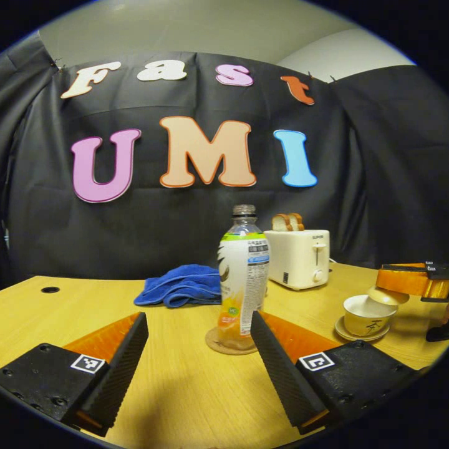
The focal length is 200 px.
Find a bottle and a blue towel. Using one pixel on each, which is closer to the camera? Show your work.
Bottle: pixel (244, 244), depth ≈ 20.7 cm
Blue towel: pixel (189, 284), depth ≈ 40.3 cm
Compare the depths: 20.7 < 40.3
Answer: bottle
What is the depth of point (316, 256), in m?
0.418
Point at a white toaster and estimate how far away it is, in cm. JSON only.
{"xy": [297, 247], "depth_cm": 42.4}
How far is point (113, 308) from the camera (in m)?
0.357
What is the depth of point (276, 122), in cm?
75.2
